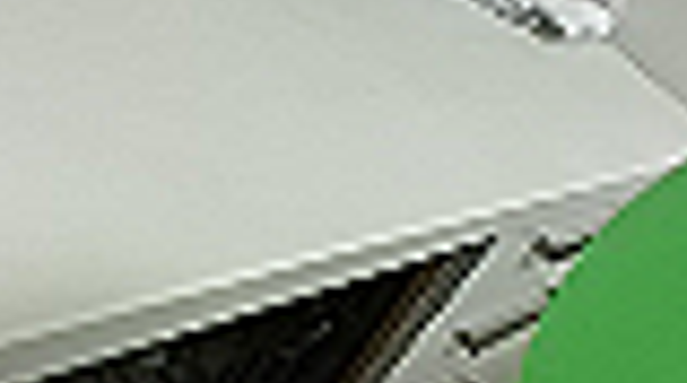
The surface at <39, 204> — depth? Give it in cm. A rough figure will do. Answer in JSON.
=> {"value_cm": 42}
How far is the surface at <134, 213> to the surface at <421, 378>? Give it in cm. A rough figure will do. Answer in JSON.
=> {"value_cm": 65}
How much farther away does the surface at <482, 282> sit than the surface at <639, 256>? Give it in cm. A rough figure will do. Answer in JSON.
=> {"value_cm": 74}
